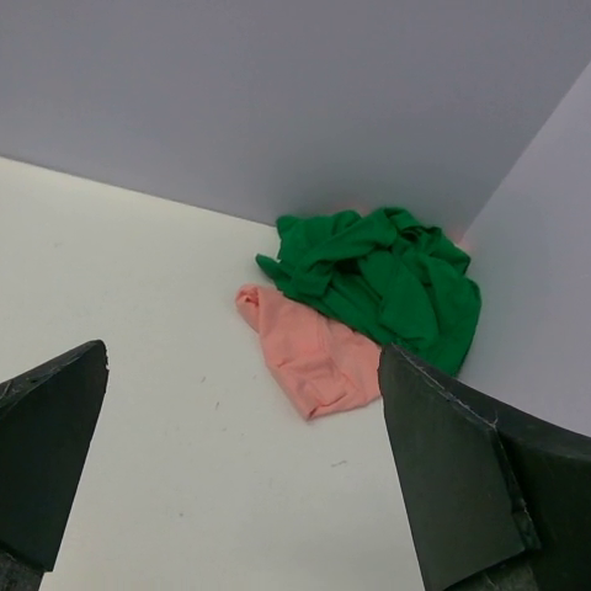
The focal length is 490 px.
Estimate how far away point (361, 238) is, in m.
0.654
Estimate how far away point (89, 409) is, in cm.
13.4
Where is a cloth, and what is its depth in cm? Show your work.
Location: (384, 273)
Opposite edges: (279, 219), (476, 319)
Size in the image = √((476 − 279)² + (319 − 219)²) = 221 px
Real size ≈ 31.7 cm
Distance from the camera = focal length × real size / size in the image = 490 × 31.7 / 221 = 70.3 cm
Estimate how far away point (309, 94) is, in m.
0.606
